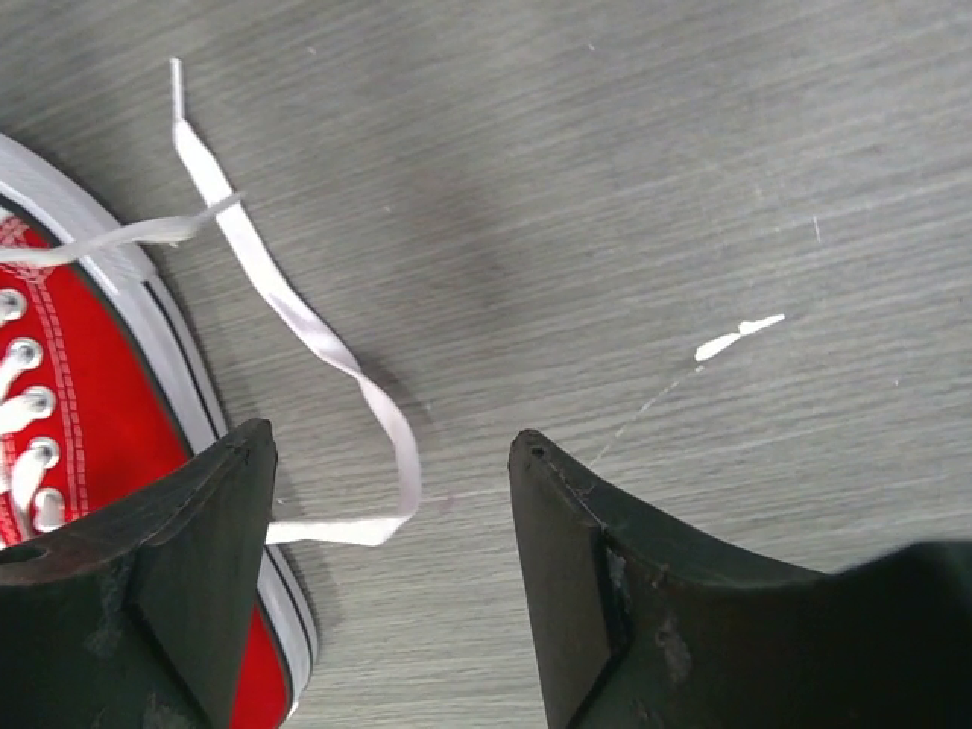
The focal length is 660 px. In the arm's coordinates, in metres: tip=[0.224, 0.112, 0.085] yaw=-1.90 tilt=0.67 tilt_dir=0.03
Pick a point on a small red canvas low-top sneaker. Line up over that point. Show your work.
Small red canvas low-top sneaker: pixel (52, 372)
Where the gripper would land: (453, 361)
Offset right in the image ~ -0.118 m
Offset up in the image ~ 0.000 m
Image right, in the arm's axes = (cos(yaw), sin(yaw)) = (cos(-1.90), sin(-1.90)) = (-0.323, -0.946)
Image up, in the arm's axes = (-sin(yaw), cos(yaw)) = (0.946, -0.323)
Move = offset right * image right + offset up * image up = -0.118 * (-0.323, -0.946) + 0.000 * (0.946, -0.323) = (0.038, 0.112) m
Target = tip + move = (0.224, 0.112) + (0.038, 0.112) = (0.262, 0.224) m
Distance to move = sqrt(0.038**2 + 0.112**2) = 0.118 m
Already lined up (within 0.02 m)? 0.118 >= 0.02, so no
